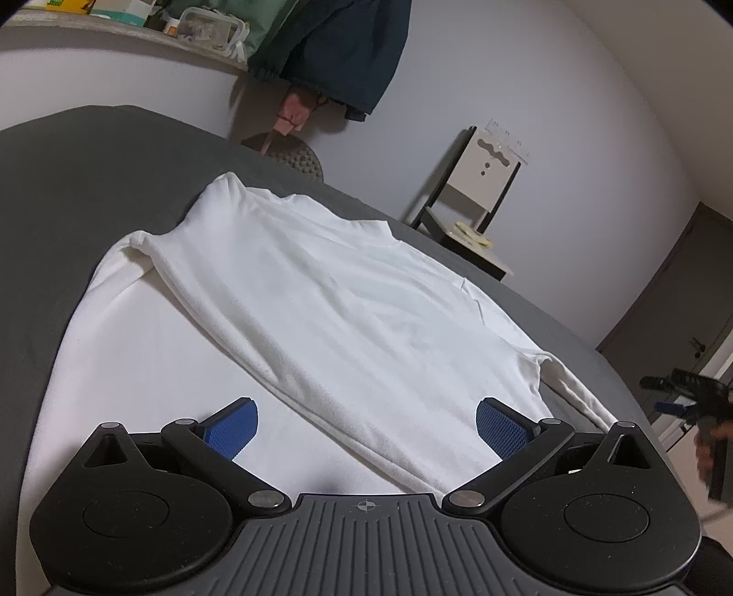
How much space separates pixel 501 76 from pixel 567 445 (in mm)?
1980

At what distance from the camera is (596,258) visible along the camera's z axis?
2.106 meters

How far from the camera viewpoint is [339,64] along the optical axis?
1.042 m

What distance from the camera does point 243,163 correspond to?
47.5cm

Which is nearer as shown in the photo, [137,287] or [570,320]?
[137,287]

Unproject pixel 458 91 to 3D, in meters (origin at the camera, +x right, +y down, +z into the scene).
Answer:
(0.483, -1.175, 1.445)

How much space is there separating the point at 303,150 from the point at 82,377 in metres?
1.661

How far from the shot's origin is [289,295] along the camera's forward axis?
268 mm

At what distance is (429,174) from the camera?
1.713 m

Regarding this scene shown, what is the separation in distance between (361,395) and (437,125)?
1.740m

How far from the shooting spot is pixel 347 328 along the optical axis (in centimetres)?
28.0

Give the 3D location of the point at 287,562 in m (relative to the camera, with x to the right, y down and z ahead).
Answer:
(-0.012, 0.039, 0.045)

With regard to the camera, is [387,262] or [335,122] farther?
[335,122]

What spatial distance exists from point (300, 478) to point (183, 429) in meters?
0.084

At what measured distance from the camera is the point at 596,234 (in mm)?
1985

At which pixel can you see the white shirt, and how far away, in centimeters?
(330, 312), 28.3 centimeters

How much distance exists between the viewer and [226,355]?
19.4 centimetres

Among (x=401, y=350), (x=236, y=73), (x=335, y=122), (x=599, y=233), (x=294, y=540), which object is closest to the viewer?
(x=294, y=540)

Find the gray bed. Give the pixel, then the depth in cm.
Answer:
[92,193], 22.1 cm
